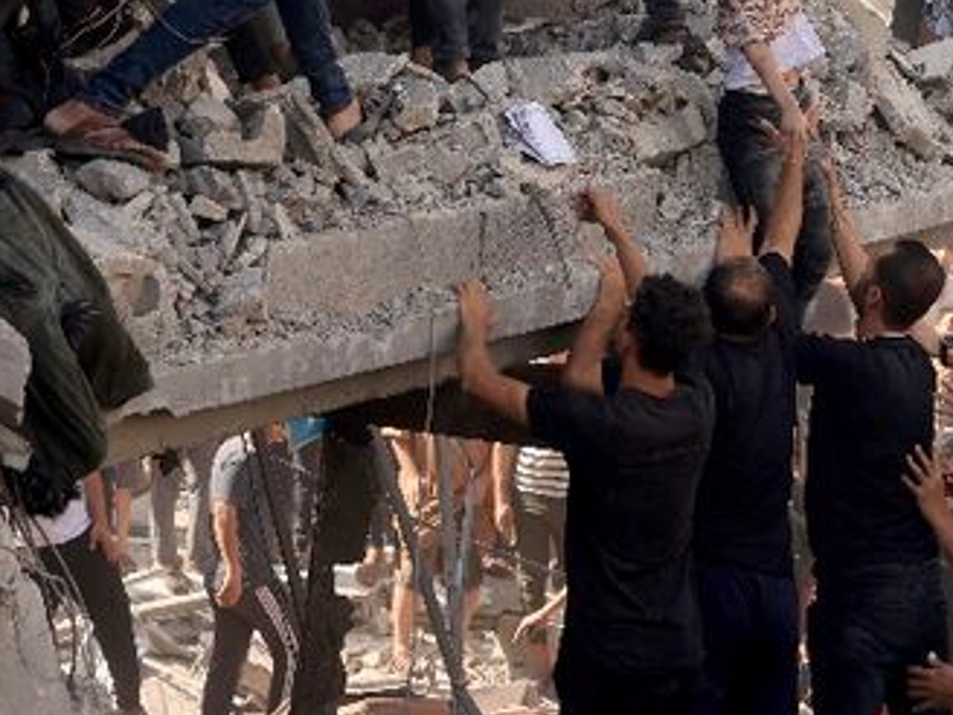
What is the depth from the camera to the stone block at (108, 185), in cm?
1009.4
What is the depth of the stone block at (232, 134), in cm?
1051.6
